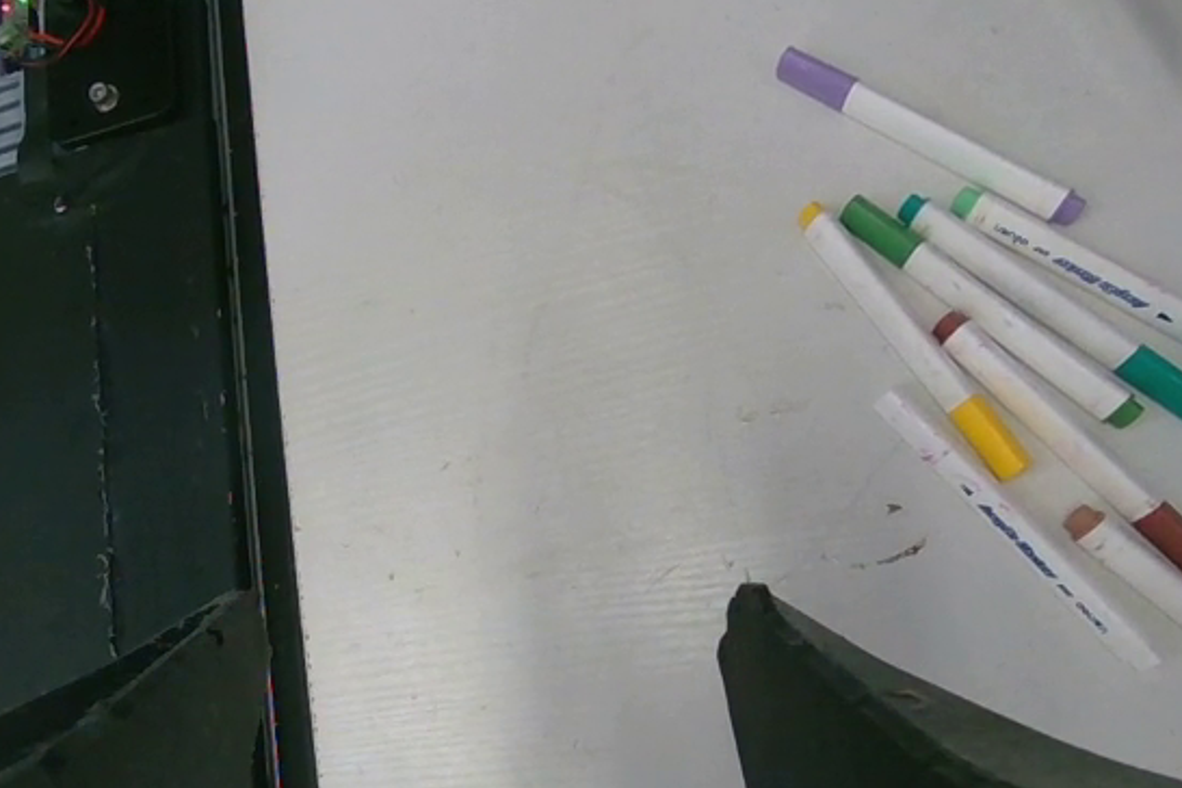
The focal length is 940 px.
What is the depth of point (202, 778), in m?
0.12
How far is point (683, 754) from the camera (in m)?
0.34
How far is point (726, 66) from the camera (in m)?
0.37
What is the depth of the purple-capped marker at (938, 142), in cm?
34.2
